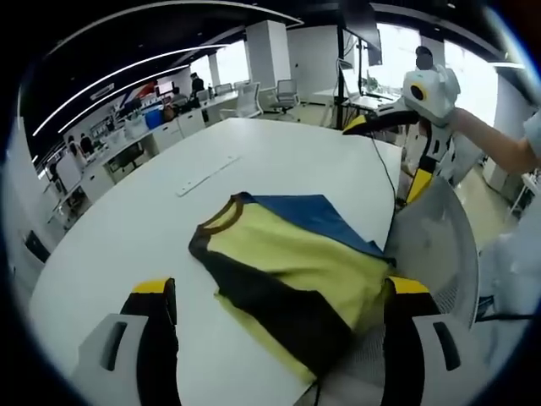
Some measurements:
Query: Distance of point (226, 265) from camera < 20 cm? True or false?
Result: False
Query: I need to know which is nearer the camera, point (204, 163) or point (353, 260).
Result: Between point (353, 260) and point (204, 163), the nearer to the camera turns out to be point (353, 260).
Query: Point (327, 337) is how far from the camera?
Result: Relative to the camera, point (327, 337) sits at a depth of 20.4 cm.
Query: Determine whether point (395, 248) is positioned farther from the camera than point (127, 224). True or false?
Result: False
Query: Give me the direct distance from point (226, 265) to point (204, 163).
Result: Point (226, 265) and point (204, 163) are 51.3 cm apart.
